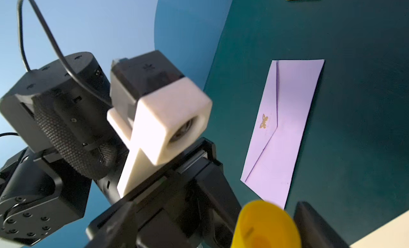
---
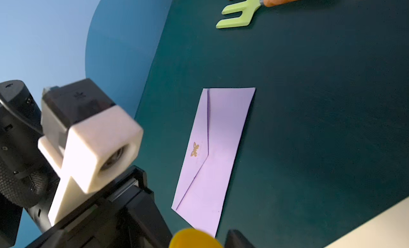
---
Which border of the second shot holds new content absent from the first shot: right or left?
Right
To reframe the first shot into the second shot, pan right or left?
Right
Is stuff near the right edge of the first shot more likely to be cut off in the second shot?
No
